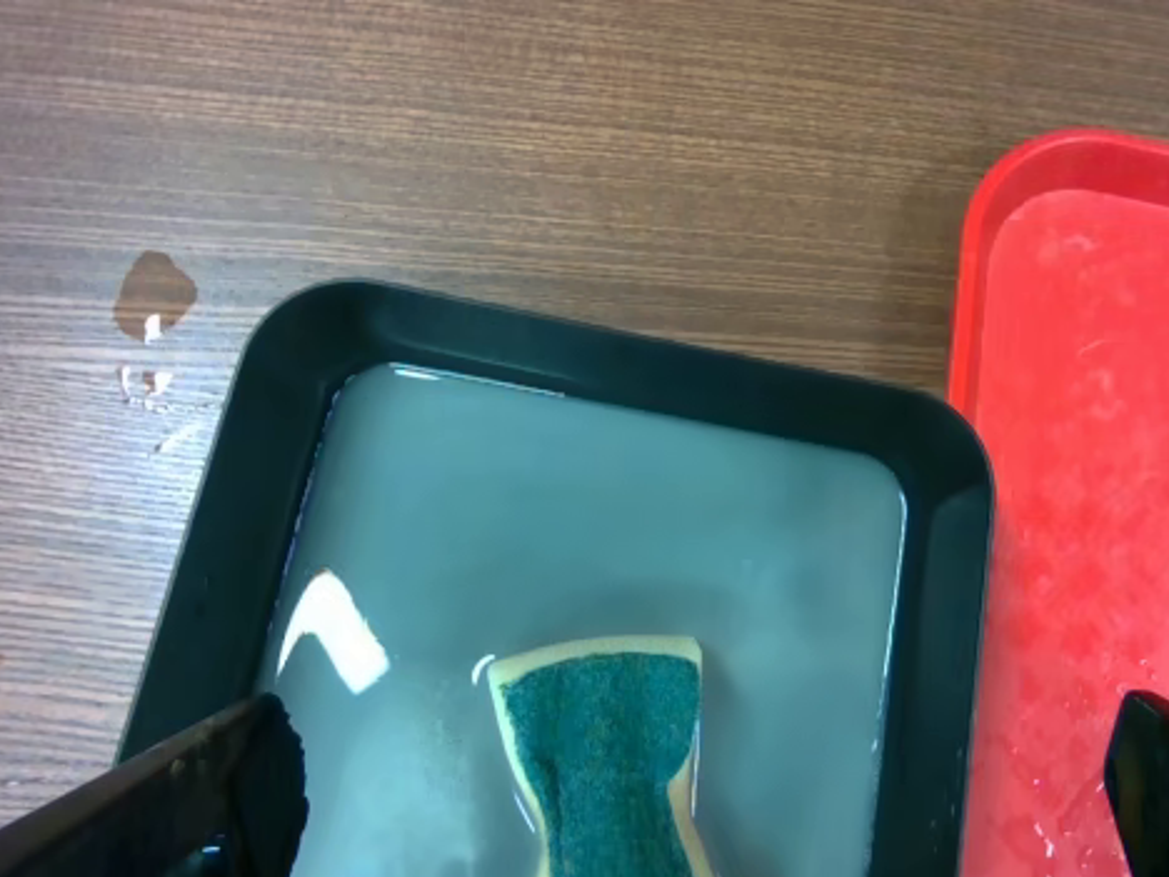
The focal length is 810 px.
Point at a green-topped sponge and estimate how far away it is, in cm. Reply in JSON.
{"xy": [595, 698], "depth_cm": 19.3}
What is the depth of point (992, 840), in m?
0.23
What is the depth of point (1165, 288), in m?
0.27
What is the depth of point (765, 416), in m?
0.23
